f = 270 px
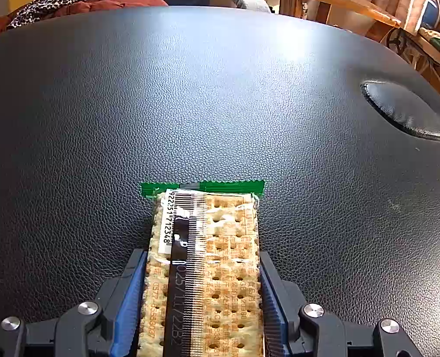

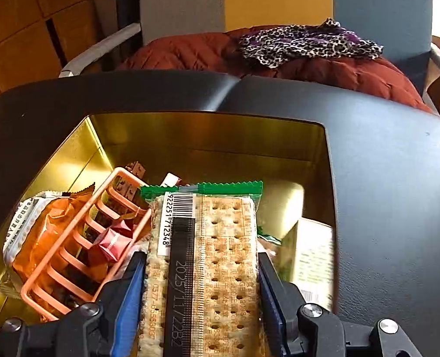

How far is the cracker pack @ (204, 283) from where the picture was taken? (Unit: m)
around 0.099 m

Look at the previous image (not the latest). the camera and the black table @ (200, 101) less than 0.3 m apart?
yes

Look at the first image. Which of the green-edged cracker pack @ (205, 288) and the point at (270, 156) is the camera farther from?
the point at (270, 156)

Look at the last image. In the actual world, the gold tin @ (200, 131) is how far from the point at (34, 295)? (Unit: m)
around 0.225 m

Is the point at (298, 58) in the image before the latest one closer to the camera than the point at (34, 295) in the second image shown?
no

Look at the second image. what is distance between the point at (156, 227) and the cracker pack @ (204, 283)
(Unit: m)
around 0.033 m

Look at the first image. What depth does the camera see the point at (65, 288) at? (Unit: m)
around 0.107 m

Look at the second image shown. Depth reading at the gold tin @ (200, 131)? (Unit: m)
around 0.288 m

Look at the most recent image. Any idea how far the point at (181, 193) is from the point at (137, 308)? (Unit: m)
around 0.058 m

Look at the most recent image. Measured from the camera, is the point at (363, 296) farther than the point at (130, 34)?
no

